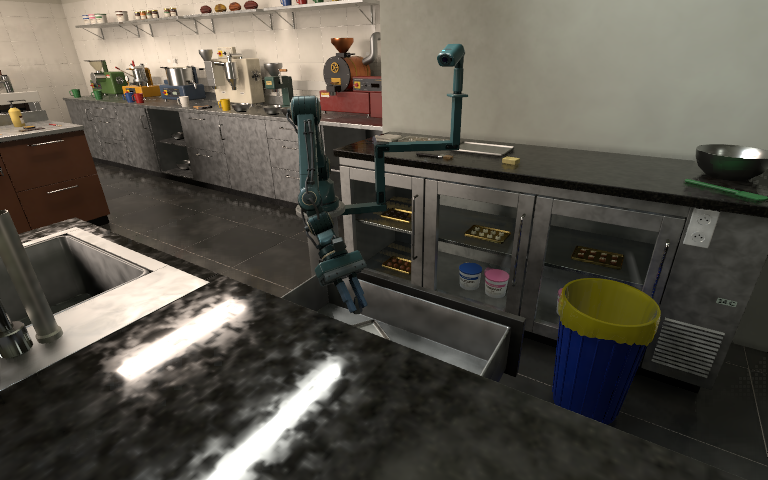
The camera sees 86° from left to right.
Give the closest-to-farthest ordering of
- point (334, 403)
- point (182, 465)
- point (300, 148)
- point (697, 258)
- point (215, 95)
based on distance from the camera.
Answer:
point (182, 465) < point (334, 403) < point (300, 148) < point (697, 258) < point (215, 95)

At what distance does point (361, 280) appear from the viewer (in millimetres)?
1144

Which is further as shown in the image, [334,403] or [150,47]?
[150,47]

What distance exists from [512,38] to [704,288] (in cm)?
149.1

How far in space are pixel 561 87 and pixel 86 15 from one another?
6.258 metres

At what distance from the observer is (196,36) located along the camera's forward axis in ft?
15.606

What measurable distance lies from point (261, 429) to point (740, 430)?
2.000 m

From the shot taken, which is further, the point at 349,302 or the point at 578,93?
the point at 578,93

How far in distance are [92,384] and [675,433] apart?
2004 mm

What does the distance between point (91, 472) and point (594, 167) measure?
2001 mm

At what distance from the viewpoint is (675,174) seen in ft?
5.772

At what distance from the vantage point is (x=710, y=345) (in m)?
1.671

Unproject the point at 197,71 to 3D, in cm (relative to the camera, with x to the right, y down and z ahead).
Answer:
(-224.0, -202.4, 496.9)

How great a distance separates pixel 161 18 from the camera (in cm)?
453.7

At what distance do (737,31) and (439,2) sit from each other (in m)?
1.383

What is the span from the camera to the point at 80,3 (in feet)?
18.913

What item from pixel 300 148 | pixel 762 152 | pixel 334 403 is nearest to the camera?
pixel 334 403

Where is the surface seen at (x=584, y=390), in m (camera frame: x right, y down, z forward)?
(0.795, 0.597, 1.641)

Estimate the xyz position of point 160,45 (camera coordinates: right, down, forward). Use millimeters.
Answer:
(-2789, -2427, 5164)

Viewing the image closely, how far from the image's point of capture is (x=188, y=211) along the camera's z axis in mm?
4103

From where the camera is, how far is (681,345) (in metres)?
1.730

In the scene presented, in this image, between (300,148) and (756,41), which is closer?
(300,148)

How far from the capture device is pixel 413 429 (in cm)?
61.7
